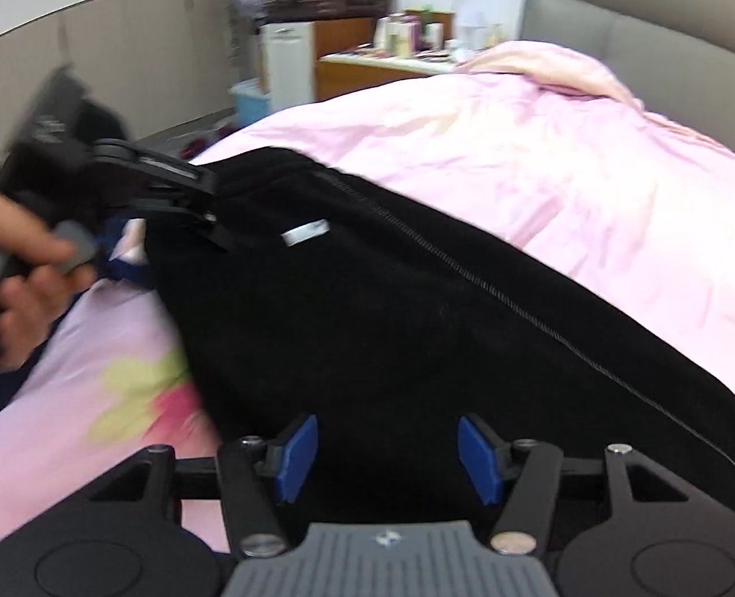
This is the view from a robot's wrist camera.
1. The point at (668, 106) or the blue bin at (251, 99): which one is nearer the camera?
the point at (668, 106)
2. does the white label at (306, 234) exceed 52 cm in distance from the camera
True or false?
false
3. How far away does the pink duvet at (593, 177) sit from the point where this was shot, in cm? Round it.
44 cm
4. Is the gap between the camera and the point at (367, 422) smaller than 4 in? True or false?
false
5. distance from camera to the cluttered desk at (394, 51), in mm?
1324 mm
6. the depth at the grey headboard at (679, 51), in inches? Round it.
28 in
